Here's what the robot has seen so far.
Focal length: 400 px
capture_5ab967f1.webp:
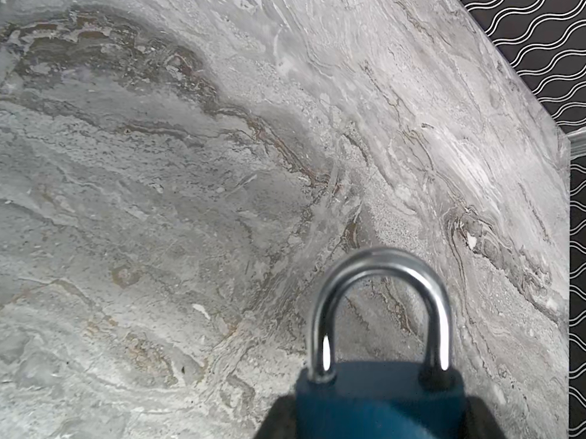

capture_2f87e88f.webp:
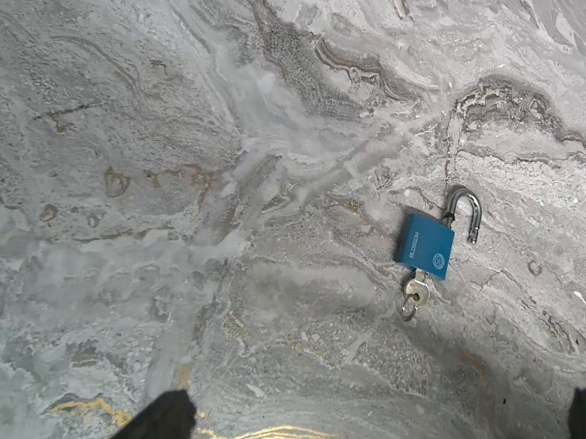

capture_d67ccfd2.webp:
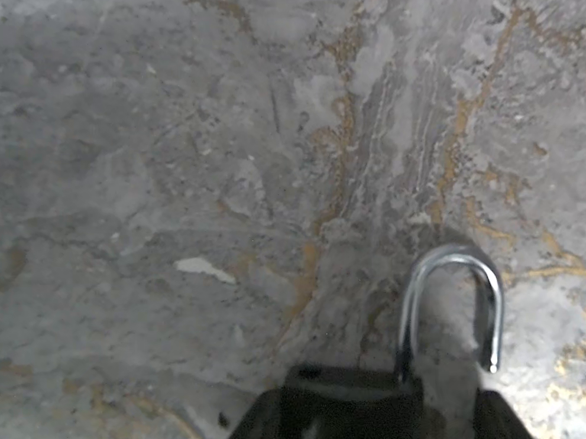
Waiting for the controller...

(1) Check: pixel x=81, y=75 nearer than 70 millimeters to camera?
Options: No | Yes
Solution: No
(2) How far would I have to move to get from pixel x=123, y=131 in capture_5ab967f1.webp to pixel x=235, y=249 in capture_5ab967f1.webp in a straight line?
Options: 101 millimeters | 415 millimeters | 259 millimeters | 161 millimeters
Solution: 101 millimeters
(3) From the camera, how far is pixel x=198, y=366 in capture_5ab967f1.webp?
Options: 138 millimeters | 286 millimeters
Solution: 286 millimeters
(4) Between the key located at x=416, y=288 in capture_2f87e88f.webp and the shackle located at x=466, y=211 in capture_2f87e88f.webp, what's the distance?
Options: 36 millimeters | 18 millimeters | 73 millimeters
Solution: 73 millimeters
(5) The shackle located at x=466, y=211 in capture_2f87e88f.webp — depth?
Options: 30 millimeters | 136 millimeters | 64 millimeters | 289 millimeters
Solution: 289 millimeters
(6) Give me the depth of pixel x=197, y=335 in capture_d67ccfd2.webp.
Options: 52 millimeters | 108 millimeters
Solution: 108 millimeters
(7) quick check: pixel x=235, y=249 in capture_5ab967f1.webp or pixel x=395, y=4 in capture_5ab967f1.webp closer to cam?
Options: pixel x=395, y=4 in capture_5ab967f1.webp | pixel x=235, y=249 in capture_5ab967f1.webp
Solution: pixel x=235, y=249 in capture_5ab967f1.webp
